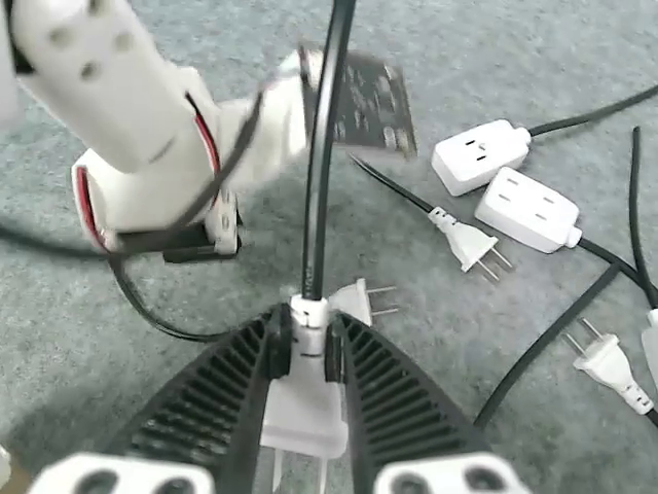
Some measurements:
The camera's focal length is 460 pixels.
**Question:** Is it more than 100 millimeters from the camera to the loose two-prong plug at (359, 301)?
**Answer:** yep

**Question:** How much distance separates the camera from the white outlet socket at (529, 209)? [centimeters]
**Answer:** 25.7

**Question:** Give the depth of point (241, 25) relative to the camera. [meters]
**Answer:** 0.335

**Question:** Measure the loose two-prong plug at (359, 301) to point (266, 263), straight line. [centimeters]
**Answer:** 6.0

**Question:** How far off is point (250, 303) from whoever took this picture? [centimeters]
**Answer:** 25.4

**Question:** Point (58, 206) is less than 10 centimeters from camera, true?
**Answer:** nope

